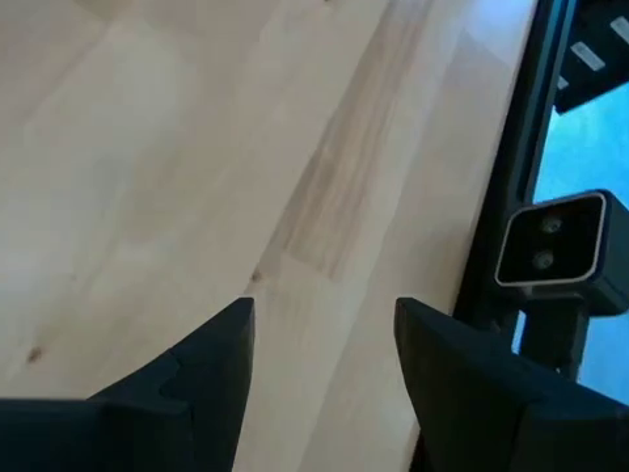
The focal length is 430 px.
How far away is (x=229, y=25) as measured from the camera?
0.596 ft

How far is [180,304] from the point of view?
0.475 ft

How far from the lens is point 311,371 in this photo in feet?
0.532

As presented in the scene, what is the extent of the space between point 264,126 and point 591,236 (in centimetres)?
13.8

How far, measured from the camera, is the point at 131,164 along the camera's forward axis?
0.148 meters

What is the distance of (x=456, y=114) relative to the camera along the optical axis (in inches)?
9.34

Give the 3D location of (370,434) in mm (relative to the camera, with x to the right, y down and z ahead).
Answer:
(22, 79, 168)

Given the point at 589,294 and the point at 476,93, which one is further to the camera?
the point at 476,93

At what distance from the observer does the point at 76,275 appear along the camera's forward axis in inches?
5.18

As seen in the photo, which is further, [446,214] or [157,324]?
[446,214]

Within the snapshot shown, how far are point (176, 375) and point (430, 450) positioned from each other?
5.7 cm

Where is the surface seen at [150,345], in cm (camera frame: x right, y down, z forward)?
(-5.5, 3.6, 13.7)

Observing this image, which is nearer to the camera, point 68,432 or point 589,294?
point 68,432

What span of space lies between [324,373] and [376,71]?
14.8 cm

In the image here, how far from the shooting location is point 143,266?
142mm

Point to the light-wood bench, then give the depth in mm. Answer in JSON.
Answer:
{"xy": [123, 171], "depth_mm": 146}

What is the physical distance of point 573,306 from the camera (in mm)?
173

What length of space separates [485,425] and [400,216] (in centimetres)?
13.9
